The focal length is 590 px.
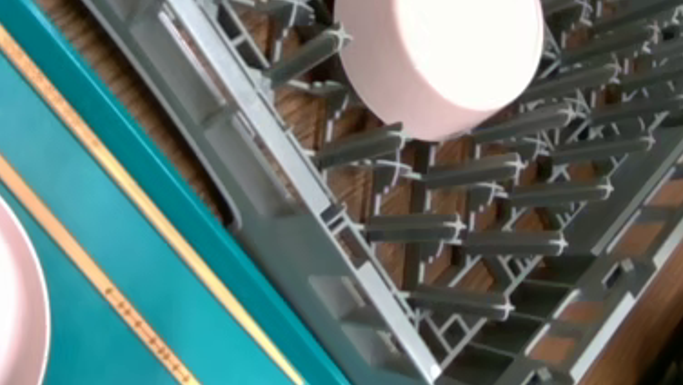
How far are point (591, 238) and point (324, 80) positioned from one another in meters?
0.209

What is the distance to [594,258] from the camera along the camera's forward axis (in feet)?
1.237

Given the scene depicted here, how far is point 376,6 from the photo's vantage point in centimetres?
28.3

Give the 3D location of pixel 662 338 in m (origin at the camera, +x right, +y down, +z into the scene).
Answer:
(0.279, 0.127, 0.490)

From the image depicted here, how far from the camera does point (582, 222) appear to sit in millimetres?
415

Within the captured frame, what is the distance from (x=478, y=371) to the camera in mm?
346

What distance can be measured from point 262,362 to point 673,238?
0.842 ft

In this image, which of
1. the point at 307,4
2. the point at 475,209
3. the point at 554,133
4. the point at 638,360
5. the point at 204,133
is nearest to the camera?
the point at 204,133

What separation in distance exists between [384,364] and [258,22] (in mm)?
198

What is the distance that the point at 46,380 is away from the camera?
0.277m

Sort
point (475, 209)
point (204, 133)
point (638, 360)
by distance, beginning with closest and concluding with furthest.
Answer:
point (204, 133) < point (475, 209) < point (638, 360)

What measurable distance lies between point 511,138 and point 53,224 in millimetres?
276

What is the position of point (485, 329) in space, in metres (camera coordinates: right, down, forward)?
(0.095, 0.090, 0.378)

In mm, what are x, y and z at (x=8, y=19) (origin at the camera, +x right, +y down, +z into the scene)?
(-150, -78, 278)

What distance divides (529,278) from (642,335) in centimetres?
15.9

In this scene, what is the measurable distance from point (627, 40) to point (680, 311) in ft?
0.842

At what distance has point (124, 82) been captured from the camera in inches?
11.91

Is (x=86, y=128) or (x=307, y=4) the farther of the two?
(x=307, y=4)

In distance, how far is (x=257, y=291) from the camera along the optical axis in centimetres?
31.7

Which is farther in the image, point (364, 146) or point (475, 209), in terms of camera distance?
point (475, 209)

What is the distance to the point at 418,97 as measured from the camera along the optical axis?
0.958 ft

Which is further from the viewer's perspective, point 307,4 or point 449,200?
point 449,200

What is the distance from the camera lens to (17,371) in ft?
0.861
